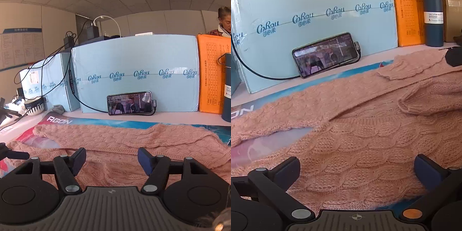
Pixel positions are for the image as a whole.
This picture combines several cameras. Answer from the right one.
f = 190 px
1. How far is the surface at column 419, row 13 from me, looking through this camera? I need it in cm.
54.1cm.
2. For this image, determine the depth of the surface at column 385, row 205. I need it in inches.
4.7in.
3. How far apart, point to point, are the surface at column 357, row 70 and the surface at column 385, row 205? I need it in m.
0.332m.
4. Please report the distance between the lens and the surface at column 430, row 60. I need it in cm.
35.7cm.
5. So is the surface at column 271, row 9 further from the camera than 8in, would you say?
Yes.
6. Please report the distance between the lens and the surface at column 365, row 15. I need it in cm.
47.5cm.
